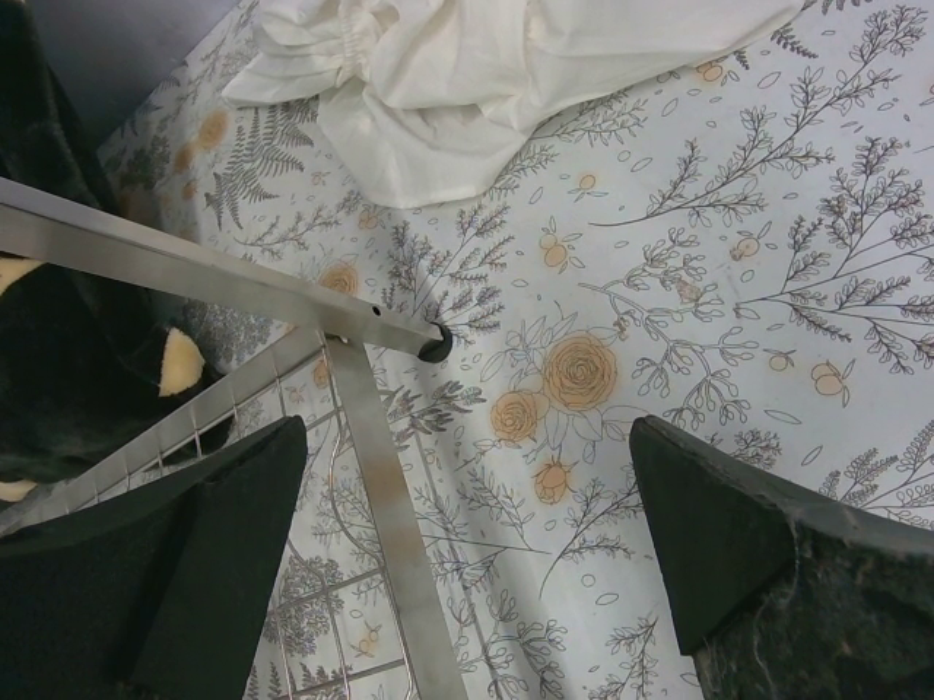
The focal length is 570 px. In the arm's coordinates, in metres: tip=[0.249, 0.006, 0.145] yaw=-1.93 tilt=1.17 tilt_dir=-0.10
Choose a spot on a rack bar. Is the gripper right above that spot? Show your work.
Rack bar: pixel (44, 226)
Going straight down, the gripper lands at: (626, 454)
Error right in the picture ≈ -0.101 m
Error up in the picture ≈ 0.055 m
Picture right, in the arm's axes = (cos(yaw), sin(yaw)) = (cos(-1.93), sin(-1.93)) = (-0.352, -0.936)
Picture up, in the arm's axes = (-sin(yaw), cos(yaw)) = (0.936, -0.352)
Move = error right * picture right + error up * picture up = -0.101 * (-0.352, -0.936) + 0.055 * (0.936, -0.352) = (0.087, 0.075) m
Target = tip + move = (0.249, 0.006) + (0.087, 0.075) = (0.336, 0.081) m
Distance to move = sqrt(0.087^2 + 0.075^2) = 0.115 m
Lined up (within 0.02 m)? 0.115 >= 0.02, so no
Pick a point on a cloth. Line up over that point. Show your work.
Cloth: pixel (435, 88)
Going straight down, the gripper lands at: (626, 454)
Error right in the picture ≈ -0.088 m
Error up in the picture ≈ 0.209 m
Picture right, in the arm's axes = (cos(yaw), sin(yaw)) = (cos(-1.93), sin(-1.93)) = (-0.352, -0.936)
Picture up, in the arm's axes = (-sin(yaw), cos(yaw)) = (0.936, -0.352)
Move = error right * picture right + error up * picture up = -0.088 * (-0.352, -0.936) + 0.209 * (0.936, -0.352) = (0.227, 0.009) m
Target = tip + move = (0.249, 0.006) + (0.227, 0.009) = (0.476, 0.015) m
Distance to move = sqrt(0.227^2 + 0.009^2) = 0.227 m
Already lined up (within 0.02 m)? 0.227 >= 0.02, so no
